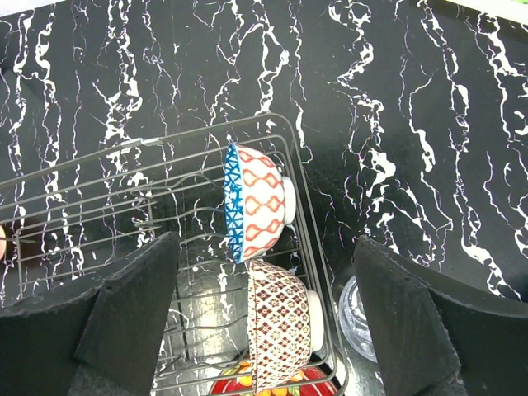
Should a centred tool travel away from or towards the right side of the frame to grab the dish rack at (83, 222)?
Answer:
Away from
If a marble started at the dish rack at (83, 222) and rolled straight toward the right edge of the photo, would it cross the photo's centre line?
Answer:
Yes
